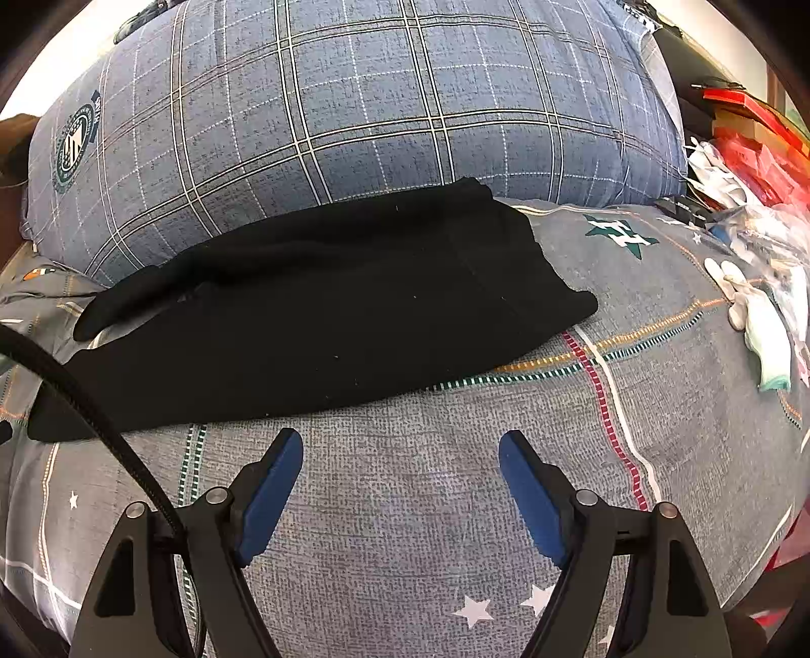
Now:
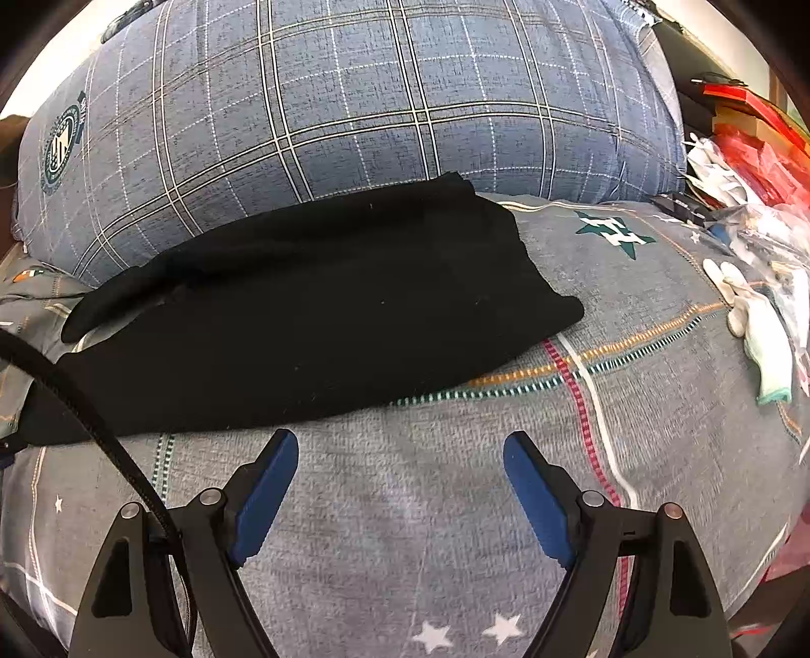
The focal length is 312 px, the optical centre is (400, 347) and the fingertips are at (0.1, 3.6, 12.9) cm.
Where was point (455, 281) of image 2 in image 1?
[479, 278]
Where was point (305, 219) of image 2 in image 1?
[326, 221]
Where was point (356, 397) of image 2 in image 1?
[387, 388]
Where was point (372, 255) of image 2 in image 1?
[397, 254]
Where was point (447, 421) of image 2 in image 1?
[481, 403]
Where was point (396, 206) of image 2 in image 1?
[417, 209]
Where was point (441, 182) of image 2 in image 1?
[459, 186]
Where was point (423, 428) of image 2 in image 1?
[459, 411]
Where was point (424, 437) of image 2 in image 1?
[461, 419]
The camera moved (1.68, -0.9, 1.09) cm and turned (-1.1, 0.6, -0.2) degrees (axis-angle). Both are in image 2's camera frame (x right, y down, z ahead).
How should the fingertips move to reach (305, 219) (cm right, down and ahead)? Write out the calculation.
Match in image 1: (326, 221)
Lens distortion: too large to triangulate
Depth by eye ≈ 21.9 cm
Right of the camera ≈ -7.4 cm
Down from the camera ≈ -10.0 cm
From the fingertips = (right, down, depth) - fingertips = (-7.4, -10.0, 21.9) - (0.1, 3.6, 12.9) = (-7.5, -13.6, 9.0) cm
Is that point where the fingertips would close? no
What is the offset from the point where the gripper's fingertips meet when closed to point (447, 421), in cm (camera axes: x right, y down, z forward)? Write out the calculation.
Match in image 1: (481, 403)
Lens distortion: small
Without the rotation = (481, 403) rotated by (1.1, -0.6, 0.2) degrees = (477, 397)
Shift in x = 477 - 447 = 30 px
Pixels from centre = 477 - 400 = 77 px
Depth = (focal length · move right - pixels from centre · move ahead) / shift = (312 · 1.68 - 77 · 1.09) / 30 = (524.16 - 83.93) / 30 = 440.23 / 30 = 14.7 cm
Right of the camera = (x - centre x) · depth / focal length = (447 - 400) · 14.7 / 312 = 2.2 cm
Down from the camera = (y - centre y) · depth / focal length = (421 - 347) · 14.7 / 312 = 3.5 cm
From the fingertips = (right, down, depth) - fingertips = (2.2, 3.5, 14.7) - (0.1, 3.6, 12.9) = (2.1, -0.1, 1.8) cm
Is that point where the fingertips would close? no
